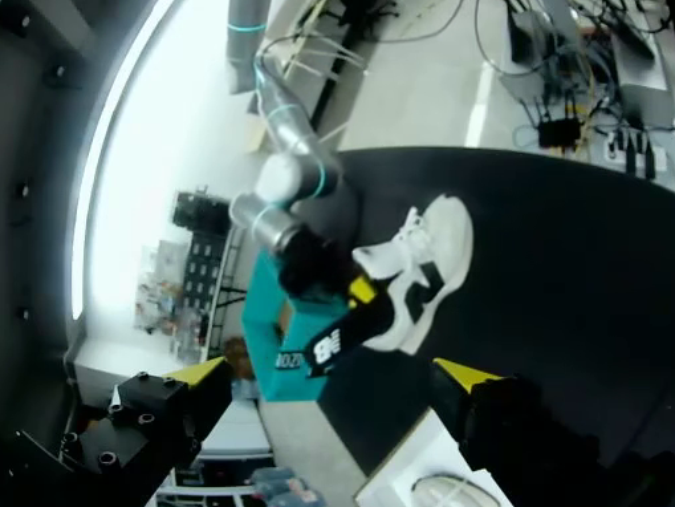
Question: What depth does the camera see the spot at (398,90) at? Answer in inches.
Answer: about 81.0 in

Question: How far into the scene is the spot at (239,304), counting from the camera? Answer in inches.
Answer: about 135.9 in

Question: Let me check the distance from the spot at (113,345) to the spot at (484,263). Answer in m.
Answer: about 4.186 m

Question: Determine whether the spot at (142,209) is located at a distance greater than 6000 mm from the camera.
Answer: no

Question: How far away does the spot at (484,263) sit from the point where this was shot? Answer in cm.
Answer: about 39.6 cm

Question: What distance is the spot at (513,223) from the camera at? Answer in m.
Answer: about 0.362 m

